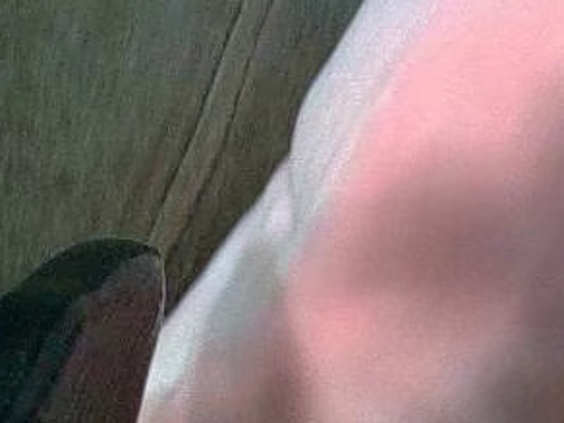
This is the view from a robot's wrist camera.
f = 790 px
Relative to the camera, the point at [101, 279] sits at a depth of 8.7 cm.
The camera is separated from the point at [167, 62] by 15.1 cm.
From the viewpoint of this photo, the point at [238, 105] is 15.8 cm away.
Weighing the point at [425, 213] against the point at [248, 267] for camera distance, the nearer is the point at [425, 213].
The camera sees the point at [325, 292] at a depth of 13.4 cm.
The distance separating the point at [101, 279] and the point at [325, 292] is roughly 5.4 cm.
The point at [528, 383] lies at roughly 12.8 cm from the camera.
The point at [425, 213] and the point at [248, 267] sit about 4.3 cm from each other.
